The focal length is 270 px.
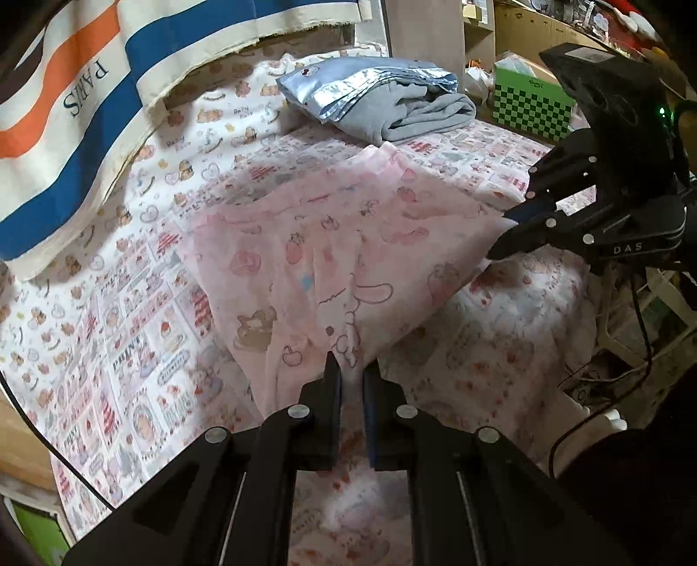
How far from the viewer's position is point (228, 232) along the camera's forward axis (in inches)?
9.65

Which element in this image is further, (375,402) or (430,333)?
(430,333)

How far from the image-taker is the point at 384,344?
0.384ft

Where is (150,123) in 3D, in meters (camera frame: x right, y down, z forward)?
(-0.293, -0.248, 0.258)

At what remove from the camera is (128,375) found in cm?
19.1

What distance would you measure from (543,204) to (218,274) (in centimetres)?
25.9

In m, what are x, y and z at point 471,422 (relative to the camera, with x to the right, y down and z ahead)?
(0.083, 0.088, 0.148)

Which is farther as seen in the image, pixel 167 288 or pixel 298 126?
pixel 298 126

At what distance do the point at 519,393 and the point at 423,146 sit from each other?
1.138 ft

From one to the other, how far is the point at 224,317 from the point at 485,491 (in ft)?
0.63

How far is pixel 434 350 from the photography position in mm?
180

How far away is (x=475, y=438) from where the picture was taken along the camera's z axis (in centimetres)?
6.4

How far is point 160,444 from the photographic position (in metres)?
0.15

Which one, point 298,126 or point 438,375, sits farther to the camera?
point 298,126

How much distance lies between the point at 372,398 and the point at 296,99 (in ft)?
1.40

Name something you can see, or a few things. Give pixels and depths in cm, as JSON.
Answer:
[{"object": "green checkered box", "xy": [532, 105], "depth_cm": 34.0}, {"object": "patterned sheet", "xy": [131, 331], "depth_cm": 22.2}]

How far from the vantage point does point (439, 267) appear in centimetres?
14.0

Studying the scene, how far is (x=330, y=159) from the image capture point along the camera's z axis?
352mm
